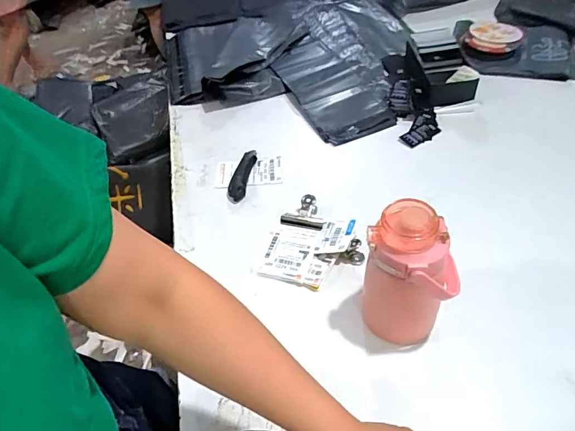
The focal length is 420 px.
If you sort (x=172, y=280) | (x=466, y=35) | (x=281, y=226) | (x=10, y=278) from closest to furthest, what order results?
(x=10, y=278) < (x=172, y=280) < (x=281, y=226) < (x=466, y=35)

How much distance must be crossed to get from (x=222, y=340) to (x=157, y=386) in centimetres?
39.2

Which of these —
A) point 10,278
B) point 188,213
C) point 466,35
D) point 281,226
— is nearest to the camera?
point 10,278

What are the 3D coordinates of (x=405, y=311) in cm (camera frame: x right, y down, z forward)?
(14.9, 12.0, 52.1)

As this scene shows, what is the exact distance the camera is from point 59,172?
25.9 cm

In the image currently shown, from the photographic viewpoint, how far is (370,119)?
91.7 cm

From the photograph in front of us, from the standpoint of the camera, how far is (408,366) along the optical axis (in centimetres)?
53.5

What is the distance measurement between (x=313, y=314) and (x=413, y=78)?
0.630 meters

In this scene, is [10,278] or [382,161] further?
[382,161]

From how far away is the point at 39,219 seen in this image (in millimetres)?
237

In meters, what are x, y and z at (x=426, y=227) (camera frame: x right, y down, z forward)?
(0.149, 0.013, 0.443)

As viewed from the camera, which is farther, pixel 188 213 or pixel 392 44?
pixel 392 44

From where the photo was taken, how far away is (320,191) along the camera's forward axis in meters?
0.922

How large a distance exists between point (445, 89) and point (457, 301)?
0.520m

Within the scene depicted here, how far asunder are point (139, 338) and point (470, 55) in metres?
1.077

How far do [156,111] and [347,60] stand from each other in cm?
93.9

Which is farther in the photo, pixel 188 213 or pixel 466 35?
pixel 466 35

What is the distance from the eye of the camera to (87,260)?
0.264m

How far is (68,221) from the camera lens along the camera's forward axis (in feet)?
0.825

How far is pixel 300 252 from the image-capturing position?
662 mm

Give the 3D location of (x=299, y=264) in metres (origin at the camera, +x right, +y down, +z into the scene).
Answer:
(0.019, 0.076, 0.647)

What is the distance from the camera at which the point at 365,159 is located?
868mm

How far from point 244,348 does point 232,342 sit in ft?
0.036
